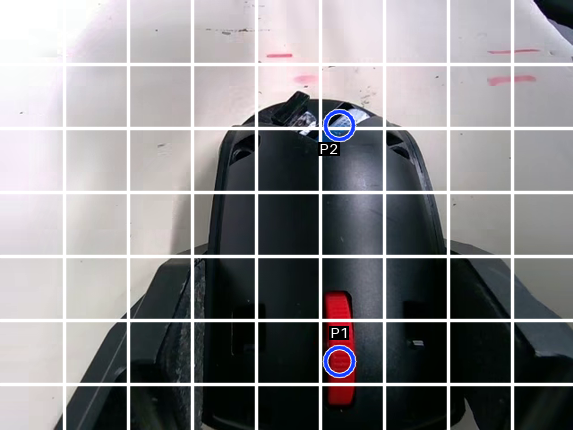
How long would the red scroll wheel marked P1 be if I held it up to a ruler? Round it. approx. 2 cm
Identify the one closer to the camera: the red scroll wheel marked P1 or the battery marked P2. the red scroll wheel
